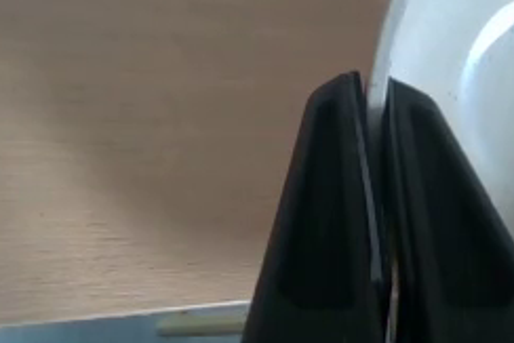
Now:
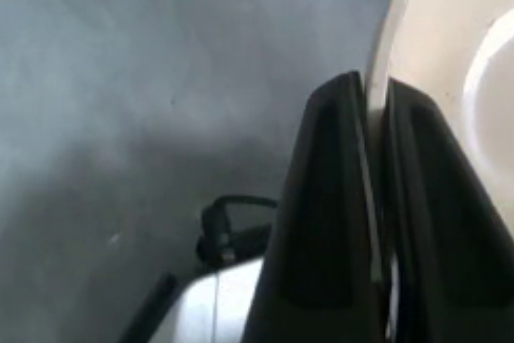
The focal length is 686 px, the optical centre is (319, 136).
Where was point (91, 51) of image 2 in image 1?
out of view
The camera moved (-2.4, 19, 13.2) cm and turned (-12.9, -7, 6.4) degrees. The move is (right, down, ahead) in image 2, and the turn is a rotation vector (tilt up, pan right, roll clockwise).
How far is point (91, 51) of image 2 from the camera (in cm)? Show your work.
Match in image 1: out of view, so can't triangulate
Depth ≈ 72.4 cm
